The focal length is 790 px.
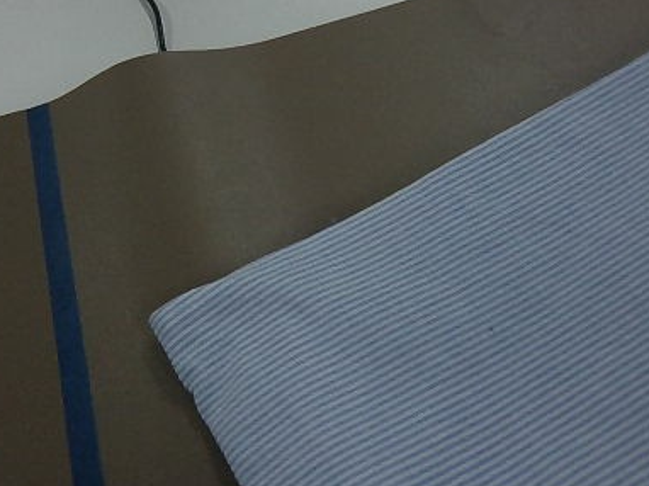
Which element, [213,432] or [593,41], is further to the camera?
[593,41]

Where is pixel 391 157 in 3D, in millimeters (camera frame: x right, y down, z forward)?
(27, -35, 317)

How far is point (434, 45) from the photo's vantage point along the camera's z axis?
343 millimetres

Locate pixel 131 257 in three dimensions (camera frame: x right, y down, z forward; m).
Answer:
(-0.074, 0.005, 0.301)

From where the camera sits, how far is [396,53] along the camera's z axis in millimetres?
342

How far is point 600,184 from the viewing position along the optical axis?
0.294 meters

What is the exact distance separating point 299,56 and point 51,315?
5.91 inches

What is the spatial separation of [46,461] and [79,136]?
13.4 centimetres

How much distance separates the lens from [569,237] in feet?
0.943

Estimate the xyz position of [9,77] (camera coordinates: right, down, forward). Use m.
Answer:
(-0.202, -0.106, 0.494)

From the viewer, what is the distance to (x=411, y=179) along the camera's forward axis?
0.312 metres

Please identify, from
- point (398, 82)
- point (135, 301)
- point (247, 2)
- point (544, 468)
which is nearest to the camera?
point (544, 468)

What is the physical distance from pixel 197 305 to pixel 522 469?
0.116m

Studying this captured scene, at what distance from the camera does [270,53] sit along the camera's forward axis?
0.345 m

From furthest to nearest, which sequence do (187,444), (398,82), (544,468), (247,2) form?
(247,2), (398,82), (187,444), (544,468)

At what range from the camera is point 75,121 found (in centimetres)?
33.2

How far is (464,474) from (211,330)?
0.093 metres

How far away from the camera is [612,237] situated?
287mm

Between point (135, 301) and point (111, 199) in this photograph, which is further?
point (111, 199)

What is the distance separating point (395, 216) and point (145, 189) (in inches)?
4.01

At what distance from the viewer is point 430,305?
272 mm

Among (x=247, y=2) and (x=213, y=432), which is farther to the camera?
(x=247, y=2)

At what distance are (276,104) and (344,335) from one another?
0.114 m
